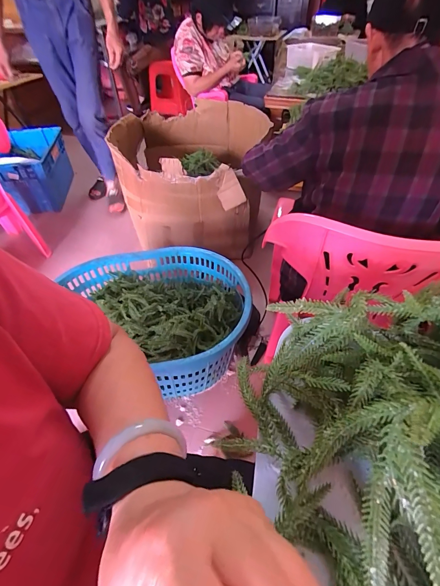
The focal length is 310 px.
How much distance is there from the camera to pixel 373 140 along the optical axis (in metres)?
0.568

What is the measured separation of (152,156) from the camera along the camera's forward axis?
1.680m

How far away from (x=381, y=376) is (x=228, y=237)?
1.114m

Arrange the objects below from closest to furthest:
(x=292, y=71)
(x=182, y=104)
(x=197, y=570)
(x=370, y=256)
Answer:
(x=197, y=570) < (x=370, y=256) < (x=292, y=71) < (x=182, y=104)

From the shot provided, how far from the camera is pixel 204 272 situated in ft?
3.635

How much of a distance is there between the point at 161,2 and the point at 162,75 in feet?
1.395

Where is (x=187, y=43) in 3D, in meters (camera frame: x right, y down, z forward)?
(-0.157, -1.223, 1.495)

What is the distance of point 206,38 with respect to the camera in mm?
1530

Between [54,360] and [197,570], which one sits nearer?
[197,570]

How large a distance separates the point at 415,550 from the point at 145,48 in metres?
2.735

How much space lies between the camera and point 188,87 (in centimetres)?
160.2

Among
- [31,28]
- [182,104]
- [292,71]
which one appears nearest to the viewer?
[31,28]

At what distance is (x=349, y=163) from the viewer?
607 mm

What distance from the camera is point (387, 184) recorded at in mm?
576

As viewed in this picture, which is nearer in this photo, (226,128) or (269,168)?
(269,168)

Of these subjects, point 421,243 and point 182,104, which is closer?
point 421,243

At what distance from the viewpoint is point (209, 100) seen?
1.585 metres

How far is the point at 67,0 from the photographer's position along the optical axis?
3.731 feet

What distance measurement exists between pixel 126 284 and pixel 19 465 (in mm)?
841

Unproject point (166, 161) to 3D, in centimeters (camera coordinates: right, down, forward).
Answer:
(-18.4, -45.8, 105.8)

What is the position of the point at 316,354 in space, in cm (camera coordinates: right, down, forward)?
(8.0, 5.1, 25.3)

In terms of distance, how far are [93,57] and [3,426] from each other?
1.593 meters

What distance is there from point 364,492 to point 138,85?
2.860 meters
